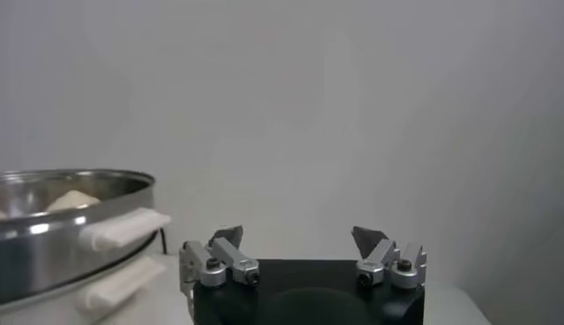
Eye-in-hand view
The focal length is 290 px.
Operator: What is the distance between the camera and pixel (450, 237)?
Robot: Depth: 54.0 centimeters.
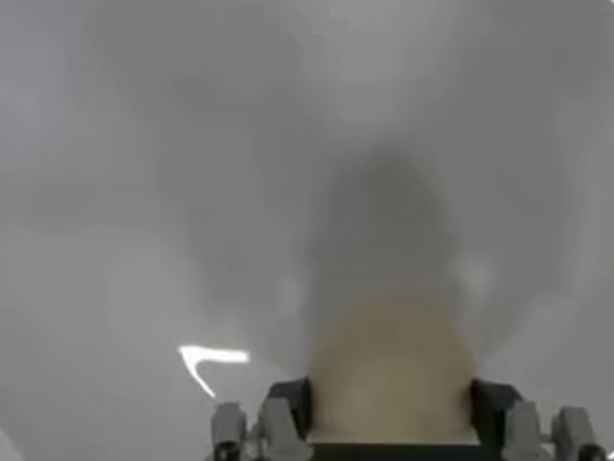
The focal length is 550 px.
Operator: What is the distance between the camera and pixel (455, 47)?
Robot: Depth: 23.1 centimeters.
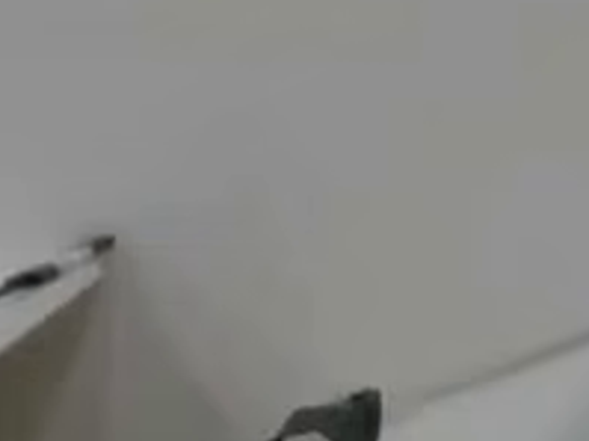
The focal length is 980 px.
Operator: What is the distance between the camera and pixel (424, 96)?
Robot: Depth: 74.0 centimeters.
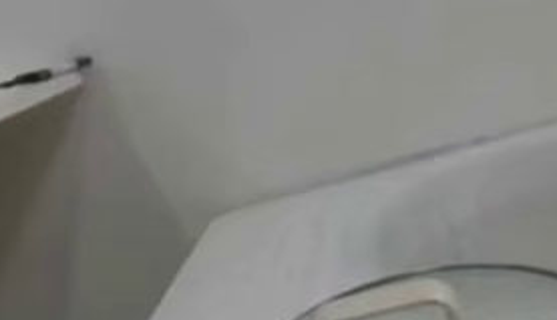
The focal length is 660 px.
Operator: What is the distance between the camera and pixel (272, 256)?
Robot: Depth: 62.8 centimeters.
